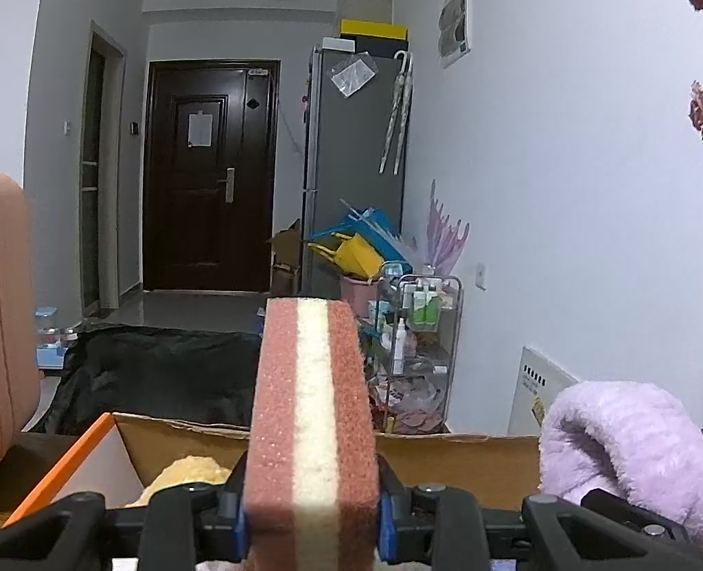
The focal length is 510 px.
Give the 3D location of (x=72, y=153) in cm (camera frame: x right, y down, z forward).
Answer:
(-168.7, -85.5, 275.7)

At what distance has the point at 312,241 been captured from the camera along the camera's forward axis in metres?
2.76

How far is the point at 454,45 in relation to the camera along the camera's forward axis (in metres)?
1.97

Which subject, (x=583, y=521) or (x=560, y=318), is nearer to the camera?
(x=583, y=521)

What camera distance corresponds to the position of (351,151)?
2819 mm

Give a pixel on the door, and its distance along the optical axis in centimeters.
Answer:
(209, 176), 440.7 centimeters

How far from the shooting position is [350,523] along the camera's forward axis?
106 mm

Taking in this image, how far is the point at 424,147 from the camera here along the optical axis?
248.9cm

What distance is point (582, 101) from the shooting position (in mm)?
1122

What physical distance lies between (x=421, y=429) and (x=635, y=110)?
57.45 inches

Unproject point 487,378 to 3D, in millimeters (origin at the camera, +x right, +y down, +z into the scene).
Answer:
(453, 301, 1647)

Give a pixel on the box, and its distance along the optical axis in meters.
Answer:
[182,430], 0.307 meters

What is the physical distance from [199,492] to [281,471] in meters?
0.02

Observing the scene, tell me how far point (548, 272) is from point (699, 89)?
95.7cm

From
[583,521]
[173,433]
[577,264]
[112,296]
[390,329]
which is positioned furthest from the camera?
[112,296]

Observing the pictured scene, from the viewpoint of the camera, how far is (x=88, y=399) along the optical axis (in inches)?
39.87

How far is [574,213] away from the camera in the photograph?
1.18 meters

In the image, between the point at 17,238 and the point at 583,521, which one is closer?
the point at 583,521

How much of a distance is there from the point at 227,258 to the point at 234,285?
262mm
